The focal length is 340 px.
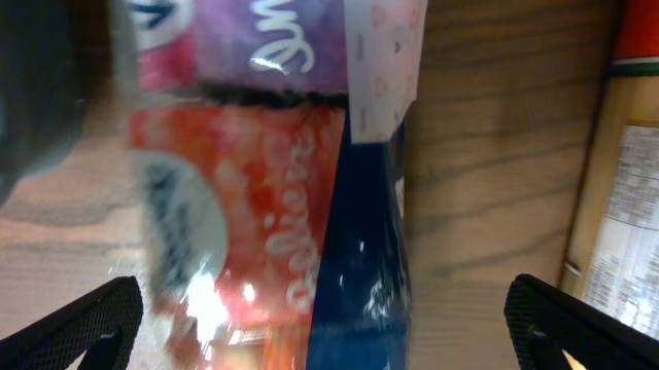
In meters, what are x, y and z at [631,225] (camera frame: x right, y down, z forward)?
(0.102, 0.014, 0.111)

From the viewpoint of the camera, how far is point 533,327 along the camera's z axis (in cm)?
8.3

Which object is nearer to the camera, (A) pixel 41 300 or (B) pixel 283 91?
(B) pixel 283 91

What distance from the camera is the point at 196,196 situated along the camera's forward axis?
0.070 m

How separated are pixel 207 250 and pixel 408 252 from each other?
0.094m

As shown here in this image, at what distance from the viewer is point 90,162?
0.448 ft

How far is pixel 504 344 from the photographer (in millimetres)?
156

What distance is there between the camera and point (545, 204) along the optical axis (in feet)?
0.444

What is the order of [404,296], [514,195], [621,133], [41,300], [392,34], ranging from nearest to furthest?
[392,34] < [404,296] < [621,133] < [514,195] < [41,300]

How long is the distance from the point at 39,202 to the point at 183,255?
4.52 inches

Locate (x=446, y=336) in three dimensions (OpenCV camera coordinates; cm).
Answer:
(5.6, 7.2, 15.6)

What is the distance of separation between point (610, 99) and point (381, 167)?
0.101 m

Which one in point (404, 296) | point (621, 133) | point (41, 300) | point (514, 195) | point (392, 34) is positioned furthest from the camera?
point (41, 300)

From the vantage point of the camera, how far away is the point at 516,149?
0.129 meters

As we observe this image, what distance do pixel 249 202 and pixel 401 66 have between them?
0.041 metres

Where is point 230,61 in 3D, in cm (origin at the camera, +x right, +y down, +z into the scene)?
(-1.8, -2.3, 6.3)

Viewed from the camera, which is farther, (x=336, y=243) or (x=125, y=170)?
(x=125, y=170)

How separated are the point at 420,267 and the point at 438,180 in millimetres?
40

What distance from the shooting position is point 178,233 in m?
0.073

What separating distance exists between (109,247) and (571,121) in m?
0.198

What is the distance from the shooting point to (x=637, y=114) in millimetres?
105

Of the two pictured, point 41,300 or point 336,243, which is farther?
point 41,300

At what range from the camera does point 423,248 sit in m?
0.143
